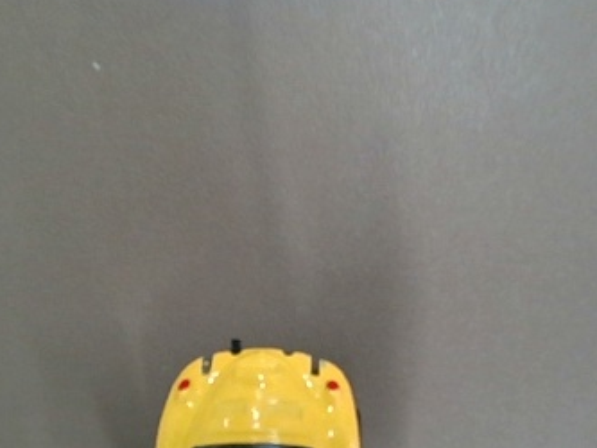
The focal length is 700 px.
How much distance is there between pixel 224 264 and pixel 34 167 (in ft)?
0.164

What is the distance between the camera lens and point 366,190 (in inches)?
6.40

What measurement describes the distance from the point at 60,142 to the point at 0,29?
29mm

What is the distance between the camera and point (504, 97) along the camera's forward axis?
16.2cm

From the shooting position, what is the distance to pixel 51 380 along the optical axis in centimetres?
16.4

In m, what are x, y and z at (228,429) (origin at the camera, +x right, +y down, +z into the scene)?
(-0.014, 0.043, 0.140)

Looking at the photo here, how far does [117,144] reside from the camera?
16.5 cm

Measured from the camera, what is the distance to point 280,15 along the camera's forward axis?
164 millimetres

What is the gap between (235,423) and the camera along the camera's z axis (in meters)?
0.141

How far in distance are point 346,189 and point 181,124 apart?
41mm

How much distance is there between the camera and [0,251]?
0.165 meters

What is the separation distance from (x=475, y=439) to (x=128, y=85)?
0.383 ft

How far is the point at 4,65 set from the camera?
16.6cm

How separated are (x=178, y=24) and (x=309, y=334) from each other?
78 millimetres

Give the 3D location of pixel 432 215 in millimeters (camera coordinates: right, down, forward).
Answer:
(31, -2, 162)

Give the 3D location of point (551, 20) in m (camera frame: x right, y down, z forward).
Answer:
(0.057, -0.046, 0.162)

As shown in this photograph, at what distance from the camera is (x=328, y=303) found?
0.163 meters

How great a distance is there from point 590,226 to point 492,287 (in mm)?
27
